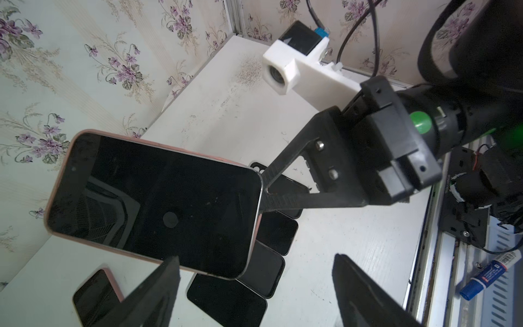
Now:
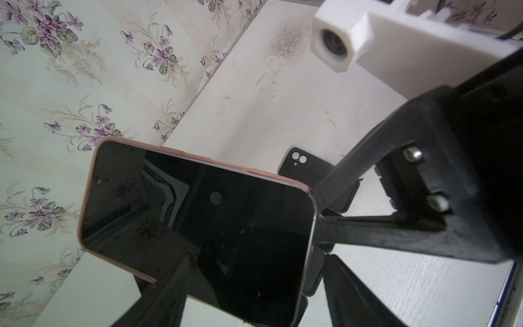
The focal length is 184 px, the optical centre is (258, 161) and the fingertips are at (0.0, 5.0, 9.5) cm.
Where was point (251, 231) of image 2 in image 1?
[215, 202]
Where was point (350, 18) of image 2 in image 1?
[285, 60]
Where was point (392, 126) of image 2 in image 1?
[308, 128]
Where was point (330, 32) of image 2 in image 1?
[273, 67]
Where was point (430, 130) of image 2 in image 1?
[327, 133]
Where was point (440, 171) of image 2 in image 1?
[332, 154]
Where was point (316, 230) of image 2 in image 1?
[262, 199]
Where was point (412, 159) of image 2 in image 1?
[319, 149]
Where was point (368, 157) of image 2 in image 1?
[295, 148]
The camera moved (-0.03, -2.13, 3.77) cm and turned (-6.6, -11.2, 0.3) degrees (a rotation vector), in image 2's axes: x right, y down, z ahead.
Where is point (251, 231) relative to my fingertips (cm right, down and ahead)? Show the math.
Match in image 1: (215, 202)
Lens distortion: small
Corrected for the turn = (215, 202) rotated by (6.6, 11.2, -0.3) degrees = (252, 180)
Shift in y = 180 - 231 = -51 px
Pixels from centre = 180 - 161 = 19 px
Depth = (focal length * move down - pixels from centre * move ahead) / shift = (184 * (-2.13) - 19 * 3.77) / (-51) = (-391.92 - 71.63) / (-51) = -463.55 / (-51) = 9.1 cm
Right of the camera ≈ -0.3 cm
Down from the camera ≈ 3.2 cm
From the fingertips = (right, down, depth) - fingertips = (-0.3, 3.2, 9.1) - (0.0, 5.0, 9.5) = (-0.3, -1.8, -0.4) cm
Between the fingers? no
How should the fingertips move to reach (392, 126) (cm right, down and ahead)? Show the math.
Match in image 1: (308, 128)
Lens distortion: small
Corrected for the turn = (308, 128) rotated by (6.6, 11.2, -0.3) degrees = (351, 102)
Shift in x = 351 - 392 = -41 px
Pixels from centre = 351 - 258 = 93 px
Depth = (focal length * move right - pixels from centre * move ahead) / shift = (184 * (-0.03) - 93 * 3.77) / (-41) = (-5.52 - 350.61) / (-41) = -356.13 / (-41) = 8.7 cm
Right of the camera = (x - centre x) * depth / focal length = (392 - 258) * 8.7 / 184 = 6.3 cm
Down from the camera = (y - centre y) * depth / focal length = (126 - 161) * 8.7 / 184 = -1.7 cm
From the fingertips = (right, down, depth) - fingertips = (6.3, -1.7, 8.7) - (0.0, 5.0, 9.5) = (6.3, -6.7, -0.8) cm
Between the fingers? no
